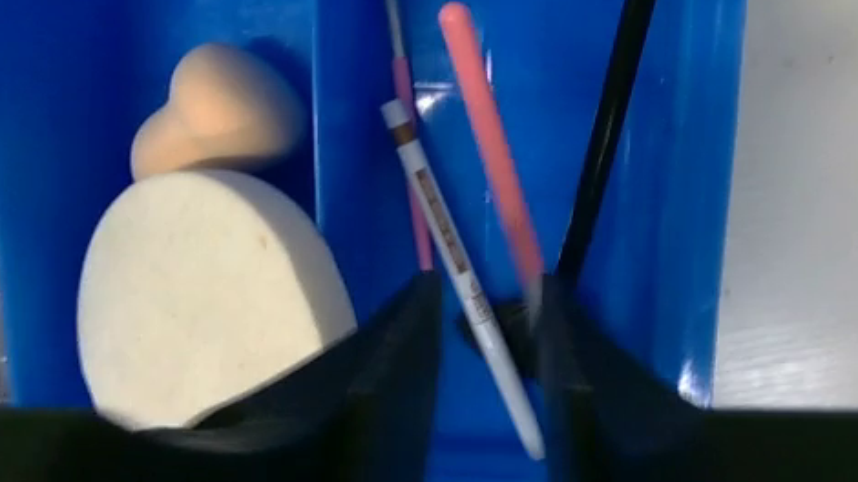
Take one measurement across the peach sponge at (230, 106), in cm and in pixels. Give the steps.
Physical size: about 3.9 cm
Opposite edges: (153, 114), (299, 99)
Size in pixels = sqrt((299 - 153)^2 + (114 - 99)^2) = 147 px
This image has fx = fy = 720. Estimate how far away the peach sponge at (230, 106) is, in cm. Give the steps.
Distance = focal length * physical size / size in pixels = 720 * 3.9 / 147 = 19.1 cm
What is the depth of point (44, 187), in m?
0.19
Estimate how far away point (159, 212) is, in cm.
18.1
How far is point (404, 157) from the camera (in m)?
0.22
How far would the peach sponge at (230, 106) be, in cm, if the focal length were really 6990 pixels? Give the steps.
Distance = focal length * physical size / size in pixels = 6990 * 3.9 / 147 = 185.4 cm
